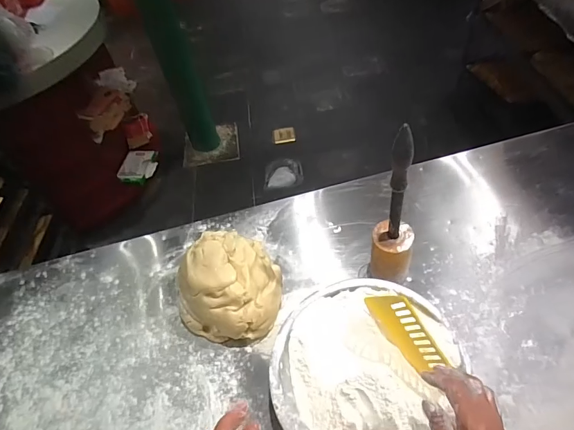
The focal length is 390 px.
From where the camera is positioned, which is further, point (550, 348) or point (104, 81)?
point (104, 81)

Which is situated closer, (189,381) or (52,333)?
(189,381)

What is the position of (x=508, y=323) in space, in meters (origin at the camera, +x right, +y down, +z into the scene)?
(0.380, 0.187, 0.656)

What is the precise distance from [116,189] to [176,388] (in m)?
1.440

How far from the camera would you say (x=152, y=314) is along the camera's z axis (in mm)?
748

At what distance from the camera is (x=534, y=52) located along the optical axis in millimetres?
1703

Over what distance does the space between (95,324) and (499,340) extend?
2.373 ft

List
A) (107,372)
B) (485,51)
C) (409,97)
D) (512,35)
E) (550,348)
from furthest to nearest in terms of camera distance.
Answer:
(409,97), (485,51), (512,35), (107,372), (550,348)

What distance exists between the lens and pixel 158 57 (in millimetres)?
1813

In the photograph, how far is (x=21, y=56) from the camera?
1345 mm

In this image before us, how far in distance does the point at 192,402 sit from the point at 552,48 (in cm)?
187.8

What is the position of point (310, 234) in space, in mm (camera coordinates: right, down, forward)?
(51, 41, 838)

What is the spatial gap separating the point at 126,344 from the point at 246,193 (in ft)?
4.415

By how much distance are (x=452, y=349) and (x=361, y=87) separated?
7.065 ft

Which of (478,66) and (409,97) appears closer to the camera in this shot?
(478,66)

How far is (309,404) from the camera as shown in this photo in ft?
1.883

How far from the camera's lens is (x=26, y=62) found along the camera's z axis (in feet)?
4.489

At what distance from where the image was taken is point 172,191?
6.616ft

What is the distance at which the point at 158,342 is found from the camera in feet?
2.345

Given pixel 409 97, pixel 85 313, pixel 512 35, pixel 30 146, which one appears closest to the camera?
pixel 85 313

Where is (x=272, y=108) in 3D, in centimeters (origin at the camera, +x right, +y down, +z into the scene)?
(-8.8, -66.3, 246.3)

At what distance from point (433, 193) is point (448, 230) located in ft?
0.392

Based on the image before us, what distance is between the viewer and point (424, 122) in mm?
2387
